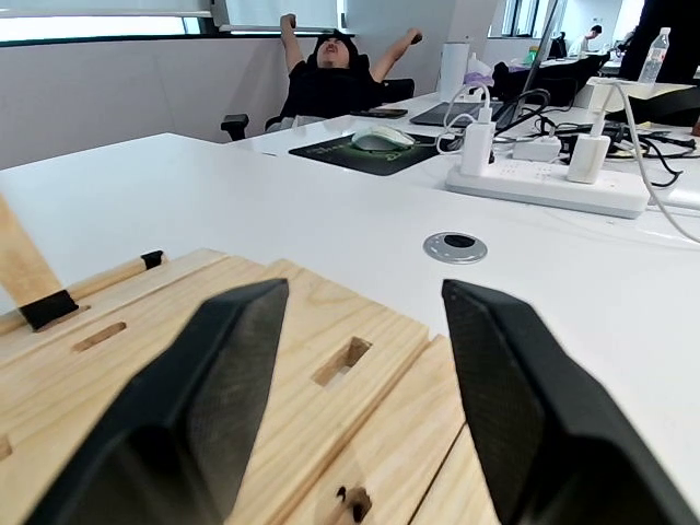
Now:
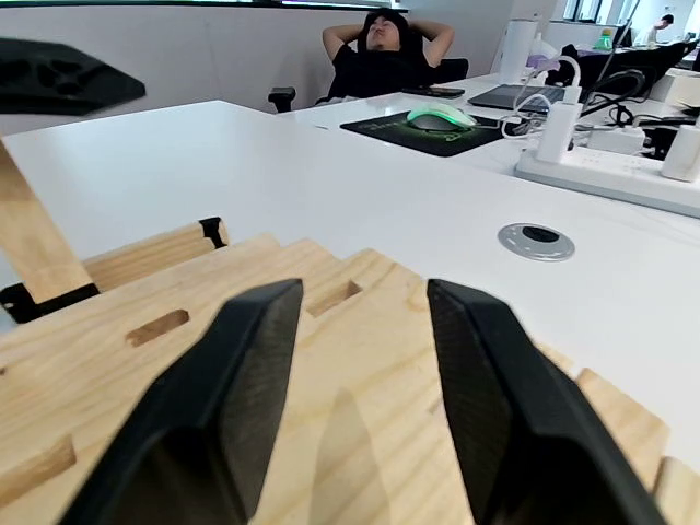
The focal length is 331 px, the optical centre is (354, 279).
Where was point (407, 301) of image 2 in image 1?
[328, 311]
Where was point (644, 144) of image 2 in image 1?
[562, 151]
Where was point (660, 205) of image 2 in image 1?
[567, 205]
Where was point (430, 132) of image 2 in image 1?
[373, 153]
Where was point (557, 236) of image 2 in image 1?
[473, 241]
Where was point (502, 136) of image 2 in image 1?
[438, 152]
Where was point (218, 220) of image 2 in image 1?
[160, 253]
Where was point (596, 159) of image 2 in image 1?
[513, 169]
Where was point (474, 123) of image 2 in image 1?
[412, 141]
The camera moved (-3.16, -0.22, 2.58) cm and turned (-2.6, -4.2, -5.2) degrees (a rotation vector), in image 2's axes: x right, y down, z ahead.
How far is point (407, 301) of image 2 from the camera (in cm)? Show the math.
Match in image 1: (328, 311)
Lens distortion: small
With the camera's turn undone = (328, 311) rotated by (2.6, 4.2, 5.2) degrees = (350, 294)
Disparity in x = 350 - 407 = -57 px
Pixels from centre = 350 - 354 = -4 px
Depth = (focal length × move right - pixels from centre × move ahead) / disparity = (331 × (-3.16) - (-4) × 2.58) / (-57) = (-1045.96 - (-10.32)) / (-57) = -1035.64 / (-57) = 18.2 cm
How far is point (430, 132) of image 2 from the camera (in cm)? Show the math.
Match in image 1: (373, 153)
Lens distortion: small
With the camera's turn undone = (373, 153) rotated by (2.6, 4.2, 5.2) degrees = (410, 138)
Disparity in x = 410 - 430 = -20 px
Pixels from centre = 410 - 354 = 56 px
Depth = (focal length × move right - pixels from centre × move ahead) / disparity = (331 × (-3.16) - 56 × 2.58) / (-20) = (-1045.96 - 144.48) / (-20) = -1190.44 / (-20) = 59.5 cm
